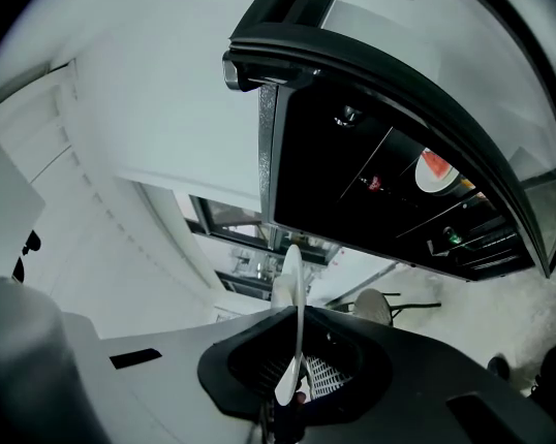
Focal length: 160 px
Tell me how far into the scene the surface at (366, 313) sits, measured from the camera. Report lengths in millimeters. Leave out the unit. 705
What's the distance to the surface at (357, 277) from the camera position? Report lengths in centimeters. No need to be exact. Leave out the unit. 137
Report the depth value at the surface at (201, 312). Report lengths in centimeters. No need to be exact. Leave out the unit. 414
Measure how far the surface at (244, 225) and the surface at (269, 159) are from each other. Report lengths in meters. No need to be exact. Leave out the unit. 1.57
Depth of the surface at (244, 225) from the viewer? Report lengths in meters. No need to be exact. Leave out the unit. 1.74
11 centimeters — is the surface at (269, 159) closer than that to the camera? no
